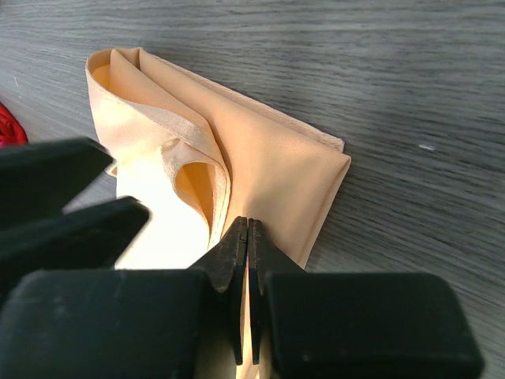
### Which direction, left or right, aligns the end effector with the red cloth @ [13, 134]?
Left.

### how far do I still have to push forward to be even with the red cloth @ [13, 134]
0.224 meters.

